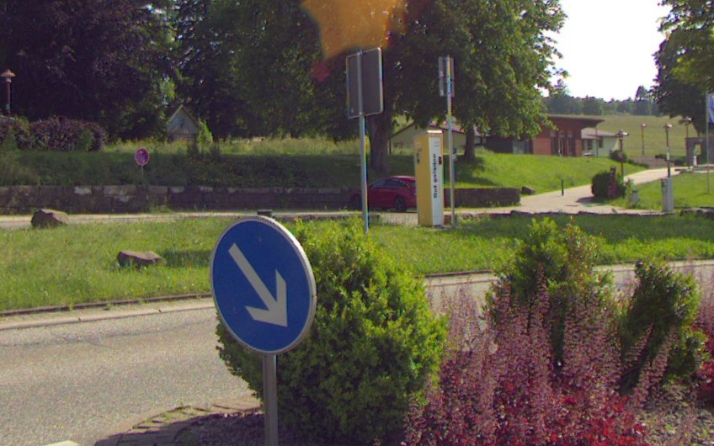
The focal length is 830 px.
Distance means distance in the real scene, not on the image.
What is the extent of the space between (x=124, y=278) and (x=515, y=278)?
556cm

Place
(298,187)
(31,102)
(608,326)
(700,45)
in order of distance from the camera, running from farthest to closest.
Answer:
(31,102), (298,187), (700,45), (608,326)

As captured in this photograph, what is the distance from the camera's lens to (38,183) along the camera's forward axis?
26.1 m

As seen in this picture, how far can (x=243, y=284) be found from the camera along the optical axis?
381 cm

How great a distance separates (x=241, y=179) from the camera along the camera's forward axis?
3537 cm

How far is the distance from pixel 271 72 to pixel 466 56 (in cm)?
911

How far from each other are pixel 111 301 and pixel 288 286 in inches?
239

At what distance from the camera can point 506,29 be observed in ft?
139

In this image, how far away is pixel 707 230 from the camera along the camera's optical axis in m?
19.5

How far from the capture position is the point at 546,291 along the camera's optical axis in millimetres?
5636

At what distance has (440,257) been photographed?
13.6 metres

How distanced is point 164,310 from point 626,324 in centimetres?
512

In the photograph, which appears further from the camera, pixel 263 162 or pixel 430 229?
pixel 263 162

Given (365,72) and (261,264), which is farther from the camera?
(365,72)

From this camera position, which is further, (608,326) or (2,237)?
(2,237)

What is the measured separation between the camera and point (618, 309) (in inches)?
240

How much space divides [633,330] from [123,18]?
62.0m

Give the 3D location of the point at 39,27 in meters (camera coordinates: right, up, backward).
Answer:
(-22.71, 13.45, -56.08)

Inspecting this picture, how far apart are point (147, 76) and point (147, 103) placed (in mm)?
8782

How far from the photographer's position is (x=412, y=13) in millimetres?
39999

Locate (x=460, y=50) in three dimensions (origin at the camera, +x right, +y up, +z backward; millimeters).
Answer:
(4606, 7525, -38453)

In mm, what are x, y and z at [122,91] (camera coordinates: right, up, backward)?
(-18274, 9841, -62250)

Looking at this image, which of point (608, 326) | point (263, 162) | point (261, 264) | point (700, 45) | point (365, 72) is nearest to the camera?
point (261, 264)
